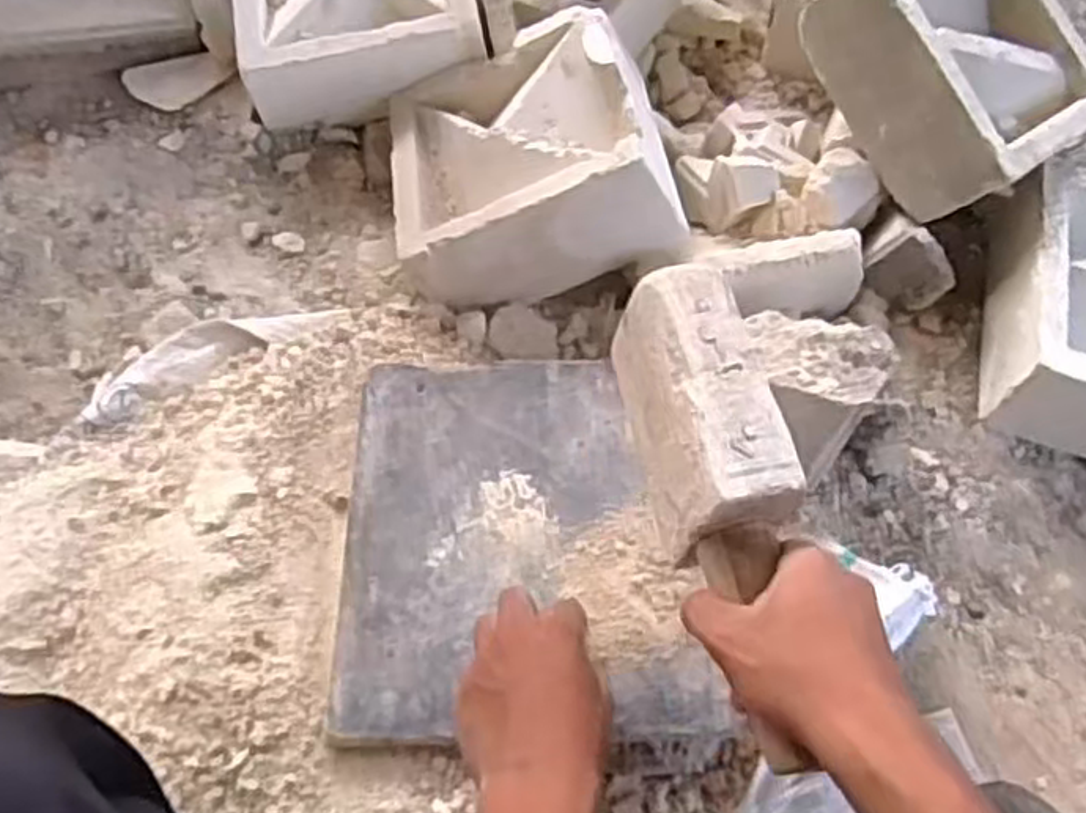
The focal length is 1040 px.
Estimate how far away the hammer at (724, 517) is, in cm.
53.4
